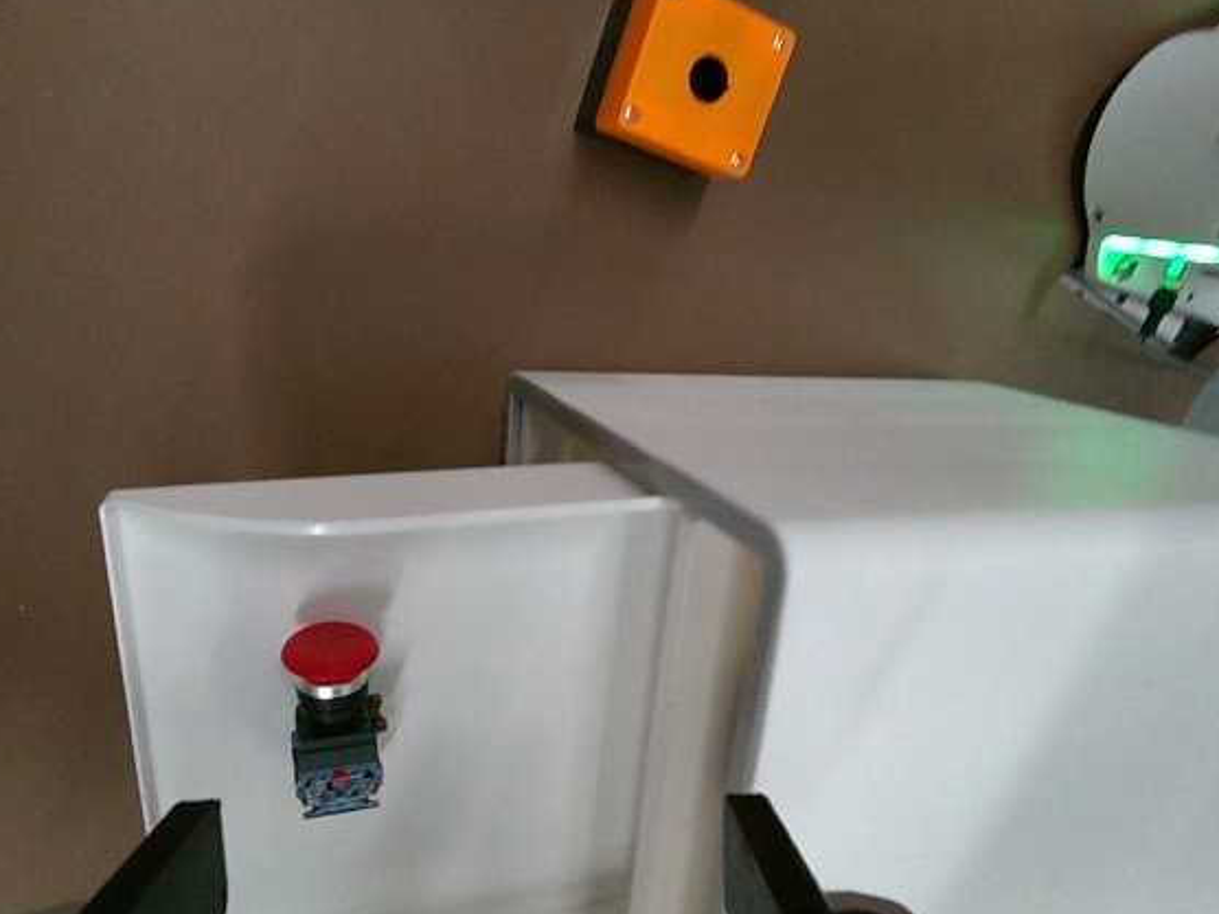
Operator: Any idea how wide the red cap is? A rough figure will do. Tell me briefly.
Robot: Width-wise, the red cap comes in at 38 mm.
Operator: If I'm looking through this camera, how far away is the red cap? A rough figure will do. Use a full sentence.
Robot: The distance between the lens and the red cap is 344 mm.
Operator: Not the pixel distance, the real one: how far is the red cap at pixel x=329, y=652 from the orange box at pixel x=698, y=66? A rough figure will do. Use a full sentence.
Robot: A straight line from the red cap at pixel x=329, y=652 to the orange box at pixel x=698, y=66 would be 333 mm long.
